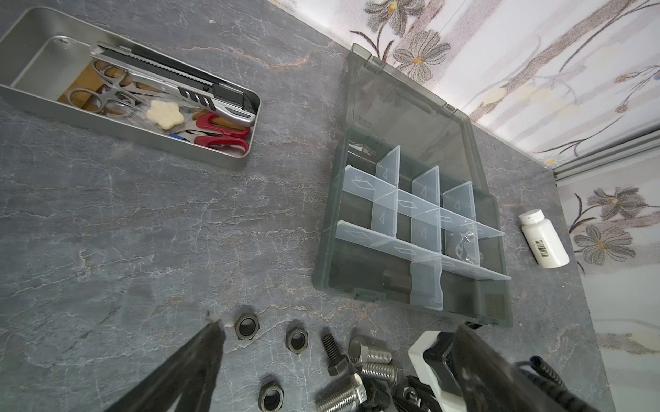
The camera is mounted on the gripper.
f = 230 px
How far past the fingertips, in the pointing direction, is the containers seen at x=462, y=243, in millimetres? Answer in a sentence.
In the pointing direction, the distance still to close between the jaws and the containers seen at x=462, y=243 is 224 mm.
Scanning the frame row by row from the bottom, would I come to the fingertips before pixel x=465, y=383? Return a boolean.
False.
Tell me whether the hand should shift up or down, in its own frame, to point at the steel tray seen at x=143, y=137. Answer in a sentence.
In gripper coordinates, pointing straight at the steel tray seen at x=143, y=137 requires the gripper to move up.
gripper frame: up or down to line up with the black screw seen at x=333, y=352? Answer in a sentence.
For pointing at the black screw seen at x=333, y=352, the required vertical shift in the tool frame is down.
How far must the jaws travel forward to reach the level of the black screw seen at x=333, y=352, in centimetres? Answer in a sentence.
For the fingertips to be even with the black screw seen at x=333, y=352, the arm must advance 8.7 cm.
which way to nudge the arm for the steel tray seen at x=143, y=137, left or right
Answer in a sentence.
In this image, the steel tray seen at x=143, y=137 sits on the gripper's left.
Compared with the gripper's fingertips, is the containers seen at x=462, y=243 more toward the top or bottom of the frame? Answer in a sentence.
The containers seen at x=462, y=243 is closer to the top edge than the gripper's fingertips.
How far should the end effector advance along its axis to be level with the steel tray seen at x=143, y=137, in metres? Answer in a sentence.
The along-axis distance from the fingertips to the steel tray seen at x=143, y=137 works out to 0.162 m.
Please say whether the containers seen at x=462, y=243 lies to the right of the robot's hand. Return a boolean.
true
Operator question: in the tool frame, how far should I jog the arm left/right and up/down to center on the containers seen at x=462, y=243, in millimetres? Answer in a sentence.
To line the gripper up with the containers seen at x=462, y=243 in its own frame, it should move 191 mm right and 119 mm down.
